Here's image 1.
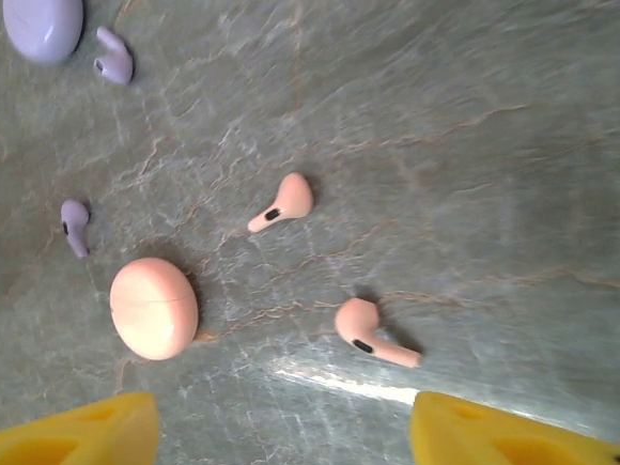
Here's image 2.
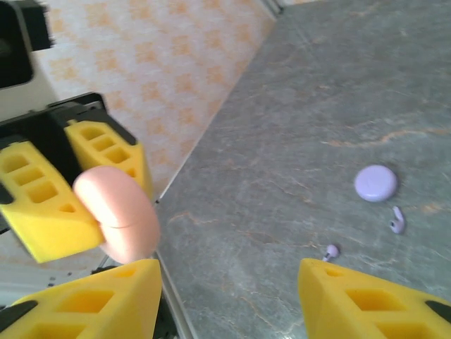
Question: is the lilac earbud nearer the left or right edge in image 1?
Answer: Left.

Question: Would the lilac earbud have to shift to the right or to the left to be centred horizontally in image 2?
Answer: Left.

